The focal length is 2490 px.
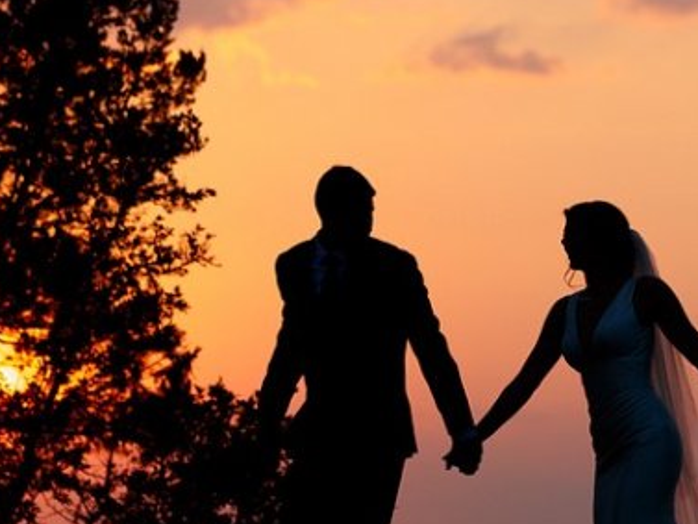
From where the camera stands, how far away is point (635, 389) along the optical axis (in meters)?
13.0

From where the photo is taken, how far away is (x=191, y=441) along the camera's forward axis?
1800 centimetres

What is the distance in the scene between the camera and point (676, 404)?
13.3 meters

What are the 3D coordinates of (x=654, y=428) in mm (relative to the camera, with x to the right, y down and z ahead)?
(1603, 876, 13031)

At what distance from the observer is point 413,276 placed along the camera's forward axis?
13214 millimetres

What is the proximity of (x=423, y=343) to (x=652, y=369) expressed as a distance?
4.03ft

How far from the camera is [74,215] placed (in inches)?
929

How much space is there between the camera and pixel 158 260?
76.7 ft

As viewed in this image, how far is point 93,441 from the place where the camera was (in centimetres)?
2223

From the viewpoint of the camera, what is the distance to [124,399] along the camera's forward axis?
75.0 feet

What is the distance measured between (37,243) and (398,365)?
1043 centimetres

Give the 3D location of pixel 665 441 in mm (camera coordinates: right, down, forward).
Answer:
(1662, 944, 13035)

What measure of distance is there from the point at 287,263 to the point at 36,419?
9.83m

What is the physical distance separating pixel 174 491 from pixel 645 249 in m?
5.43

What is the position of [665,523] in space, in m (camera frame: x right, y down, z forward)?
(1.67, 1.38, 13.09)

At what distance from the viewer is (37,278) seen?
75.7 feet
